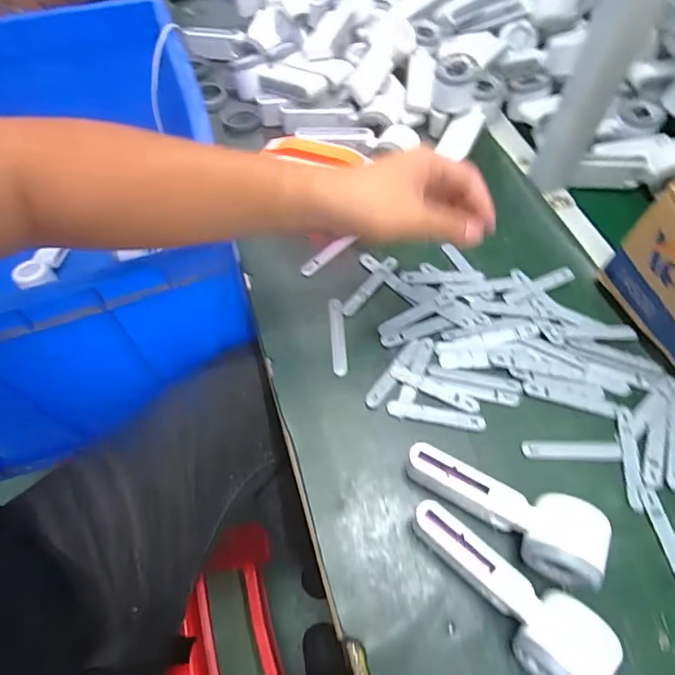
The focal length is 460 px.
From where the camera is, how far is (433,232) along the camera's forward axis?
378mm

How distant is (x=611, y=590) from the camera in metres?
0.391

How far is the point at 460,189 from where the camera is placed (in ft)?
1.220

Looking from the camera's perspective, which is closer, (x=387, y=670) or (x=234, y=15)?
(x=387, y=670)

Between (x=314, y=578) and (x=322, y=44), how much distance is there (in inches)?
40.85

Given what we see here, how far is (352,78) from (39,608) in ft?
2.230

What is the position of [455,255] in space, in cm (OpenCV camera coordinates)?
(14.0, -9.8, 54.9)

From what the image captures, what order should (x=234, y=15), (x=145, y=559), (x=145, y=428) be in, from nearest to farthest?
1. (x=145, y=559)
2. (x=145, y=428)
3. (x=234, y=15)

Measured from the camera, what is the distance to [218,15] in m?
0.866

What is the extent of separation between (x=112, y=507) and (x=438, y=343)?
1.227 feet

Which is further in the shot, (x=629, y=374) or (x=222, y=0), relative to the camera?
(x=222, y=0)

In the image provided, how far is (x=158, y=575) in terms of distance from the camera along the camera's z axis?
1.432 feet

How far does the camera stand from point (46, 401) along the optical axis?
1.804ft

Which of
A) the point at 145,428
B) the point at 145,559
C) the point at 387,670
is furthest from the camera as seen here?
the point at 145,428

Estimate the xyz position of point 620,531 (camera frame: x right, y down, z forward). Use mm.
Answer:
(252, 173, 410)

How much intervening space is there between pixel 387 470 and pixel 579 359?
0.236 m

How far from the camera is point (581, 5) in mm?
701

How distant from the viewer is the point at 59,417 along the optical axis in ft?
1.926

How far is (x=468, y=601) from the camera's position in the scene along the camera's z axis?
1.253ft

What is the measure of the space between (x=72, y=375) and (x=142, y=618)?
266 mm

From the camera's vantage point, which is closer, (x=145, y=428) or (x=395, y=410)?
(x=395, y=410)

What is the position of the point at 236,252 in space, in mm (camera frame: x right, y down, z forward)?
(-104, -87, 474)

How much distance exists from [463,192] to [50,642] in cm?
45.7
